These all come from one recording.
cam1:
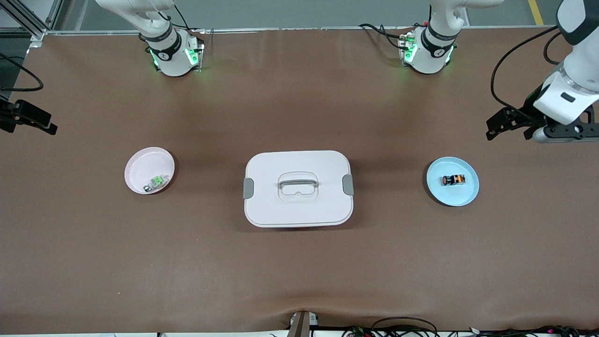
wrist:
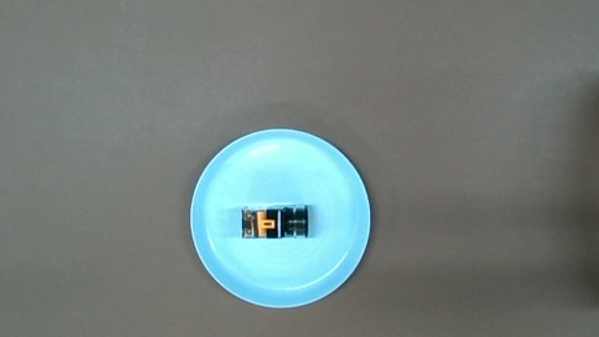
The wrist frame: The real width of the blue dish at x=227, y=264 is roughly 18.8cm.
